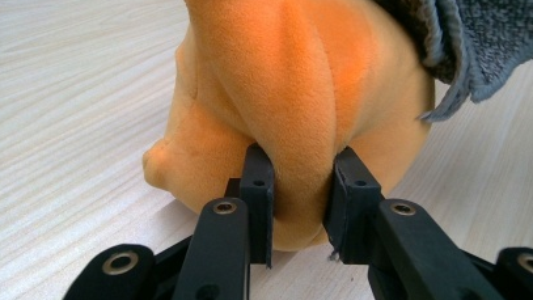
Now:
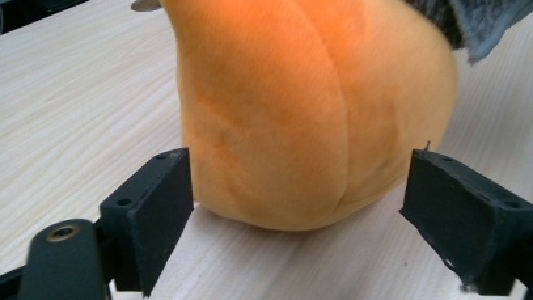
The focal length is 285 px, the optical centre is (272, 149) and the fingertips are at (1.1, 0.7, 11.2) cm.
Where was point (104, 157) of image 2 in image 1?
[65, 126]
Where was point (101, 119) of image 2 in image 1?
[68, 84]
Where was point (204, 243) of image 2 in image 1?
[161, 232]
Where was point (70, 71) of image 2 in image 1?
[39, 24]
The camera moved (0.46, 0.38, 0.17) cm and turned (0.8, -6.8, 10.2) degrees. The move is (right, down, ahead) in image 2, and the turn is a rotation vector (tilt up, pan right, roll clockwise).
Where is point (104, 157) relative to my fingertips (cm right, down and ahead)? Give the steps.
Match in image 1: (65, 126)
Lens distortion: small
Corrected for the turn = (65, 126) rotated by (-0.8, 6.8, -10.2) degrees = (112, 163)
Disparity in x = 112 - 104 = 8 px, too small to triangulate
Estimated depth: about 19.0 cm
Right of the camera = (x - centre x) * depth / focal length = (104 - 272) * 19.0 / 285 = -11.2 cm
Down from the camera = (y - centre y) * depth / focal length = (157 - 149) * 19.0 / 285 = 0.5 cm
Offset = (right, down, depth) - fingertips = (-11.2, 0.5, 19.0) - (1.1, 0.7, 11.2) = (-12.3, -0.2, 7.8) cm
Is that point where the fingertips would close? no
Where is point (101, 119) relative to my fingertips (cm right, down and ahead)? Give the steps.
Match in image 1: (68, 84)
Lens distortion: small
Corrected for the turn = (68, 84) rotated by (-0.8, 6.8, -10.2) degrees = (109, 124)
Disparity in x = 109 - 101 = 8 px, too small to triangulate
Estimated depth: about 21.5 cm
Right of the camera = (x - centre x) * depth / focal length = (101 - 272) * 21.5 / 285 = -12.9 cm
Down from the camera = (y - centre y) * depth / focal length = (119 - 149) * 21.5 / 285 = -2.3 cm
Offset = (right, down, depth) - fingertips = (-12.9, -2.3, 21.5) - (1.1, 0.7, 11.2) = (-14.0, -3.0, 10.3) cm
Is that point where the fingertips would close? no
